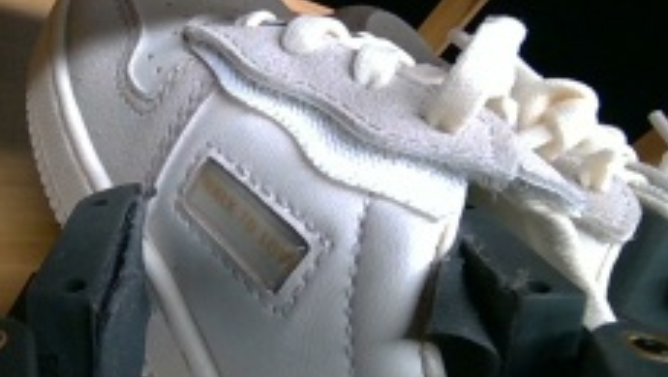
* **viewer distance to the point at (544, 361) (inches):** 3.0
* **the point at (492, 218) camera range (inches):** 3.7
* **depth reading for the point at (379, 184) (inches):** 3.4
* **range to the point at (463, 18) (inches):** 14.9
